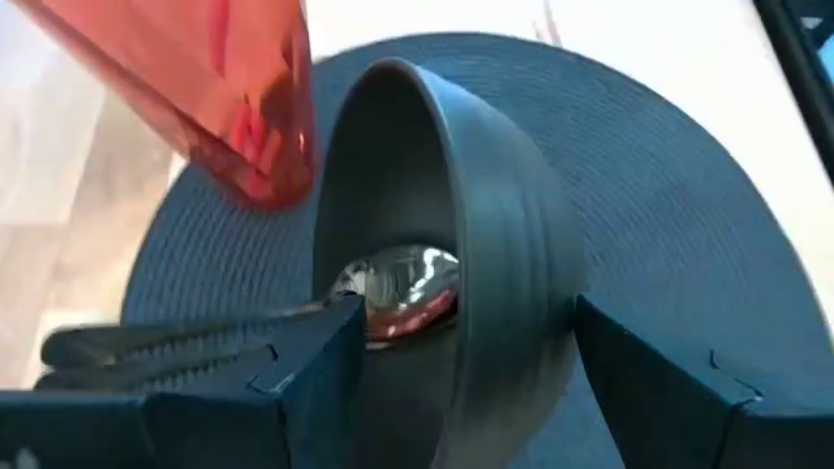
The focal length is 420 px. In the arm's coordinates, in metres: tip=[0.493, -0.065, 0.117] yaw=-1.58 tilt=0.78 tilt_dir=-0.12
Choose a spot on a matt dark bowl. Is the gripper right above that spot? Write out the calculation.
Matt dark bowl: at (482, 279)
Where the gripper would land: (459, 311)
Gap right in the picture ≈ 0.000 m
Gap up in the picture ≈ 0.000 m
Picture right, in the arm's axes = (cos(yaw), sin(yaw)) = (cos(-1.58), sin(-1.58)) = (-0.009, -1.000)
Picture up, in the arm's axes = (-sin(yaw), cos(yaw)) = (1.000, -0.009)
Move = gap right × picture right + gap up × picture up = 0.000 × (-0.009, -1.000) + 0.000 × (1.000, -0.009) = (0.000, 0.000) m
Goal = tip + move = (0.493, -0.065) + (0.000, 0.000) = (0.493, -0.065) m
Distance to move = √(0.000² + 0.000²) = 0.000 m
Lined up (within 0.02 m)? 0.000 < 0.02, so yes
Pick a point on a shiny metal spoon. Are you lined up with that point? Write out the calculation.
Shiny metal spoon: at (398, 285)
Where the gripper would land: (459, 311)
Gap right in the picture ≈ -0.015 m
Gap up in the picture ≈ 0.016 m
Picture right, in the arm's axes = (cos(yaw), sin(yaw)) = (cos(-1.58), sin(-1.58)) = (-0.009, -1.000)
Picture up, in the arm's axes = (-sin(yaw), cos(yaw)) = (1.000, -0.009)
Move = gap right × picture right + gap up × picture up = -0.015 × (-0.009, -1.000) + 0.016 × (1.000, -0.009) = (0.016, 0.015) m
Goal = tip + move = (0.493, -0.065) + (0.016, 0.015) = (0.509, -0.050) m
Distance to move = √(0.016² + 0.015²) = 0.022 m
Lined up (within 0.02 m)? 0.022 ≥ 0.02, so no
